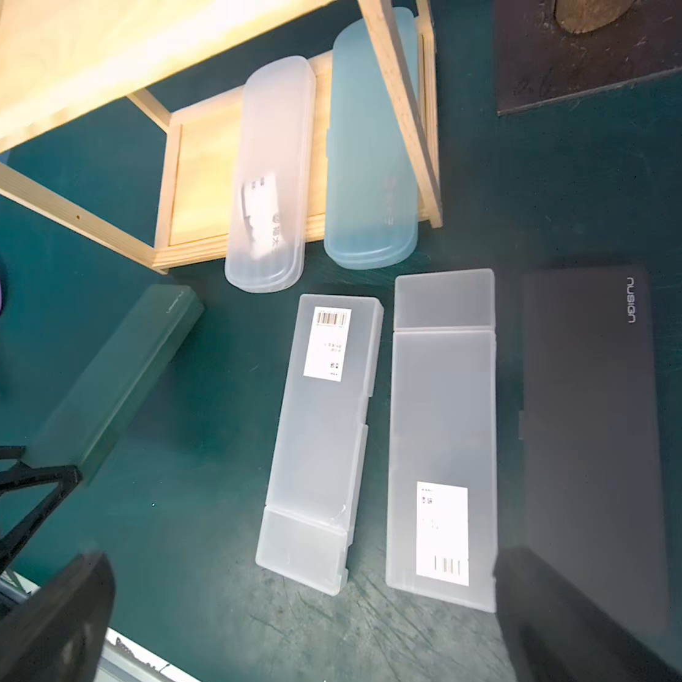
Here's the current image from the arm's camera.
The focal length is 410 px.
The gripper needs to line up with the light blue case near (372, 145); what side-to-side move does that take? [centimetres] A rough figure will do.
Roughly 6 cm right for the light blue case near (372, 145).
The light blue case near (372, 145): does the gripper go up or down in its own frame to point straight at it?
In gripper coordinates, the vertical direction toward the light blue case near (372, 145) is up.
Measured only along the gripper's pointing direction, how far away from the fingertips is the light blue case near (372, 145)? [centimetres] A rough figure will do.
The light blue case near (372, 145) is 32 cm ahead.
